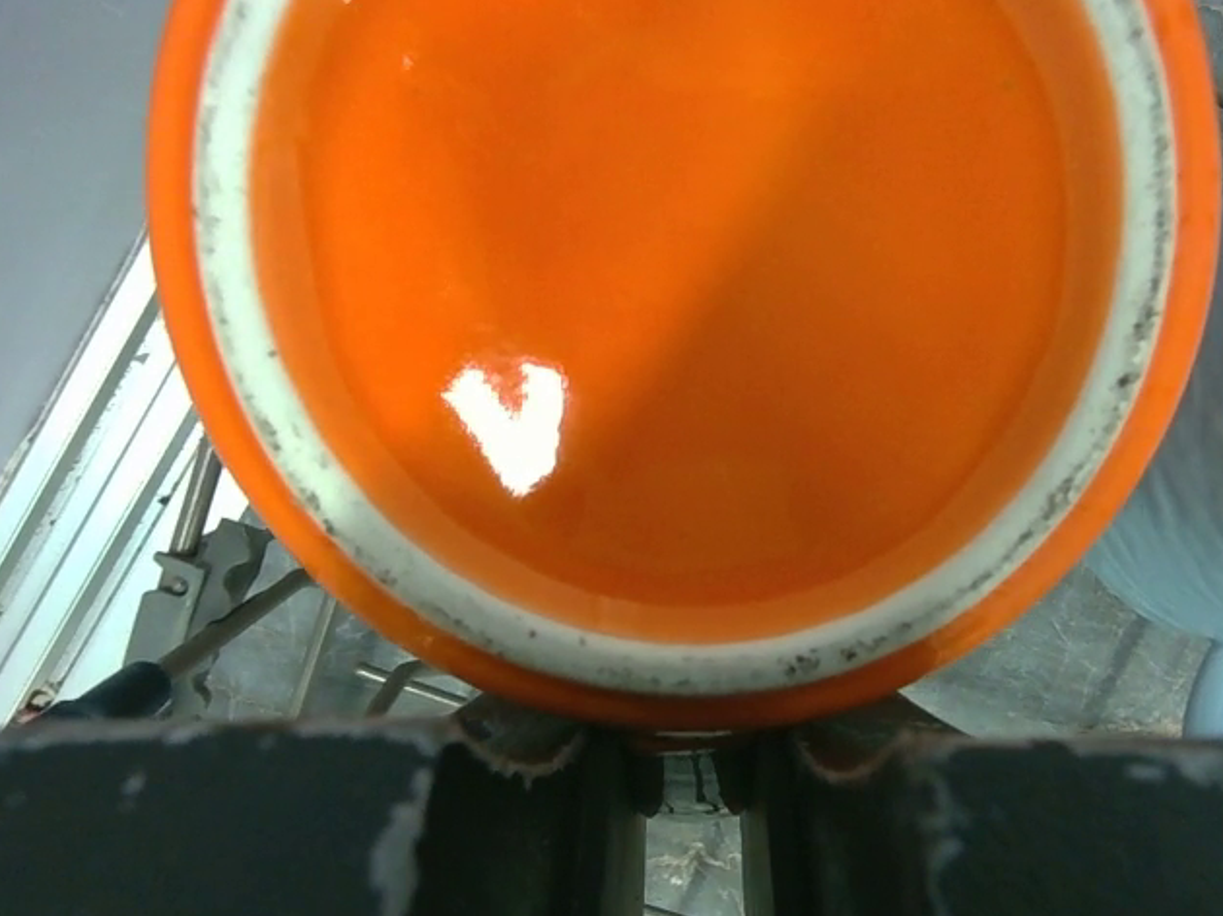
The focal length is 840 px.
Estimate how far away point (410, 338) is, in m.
0.09
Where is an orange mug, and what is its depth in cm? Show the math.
Pixel: (684, 292)
Edges: (181, 359), (1190, 359)
Span in the image = 1190 - 181 = 1009 px
Real span ≈ 9.4 cm
Distance = focal length * real span / span in the image = 840 * 9.4 / 1009 = 7.8 cm
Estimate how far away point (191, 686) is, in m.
0.15
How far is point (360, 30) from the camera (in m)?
0.08
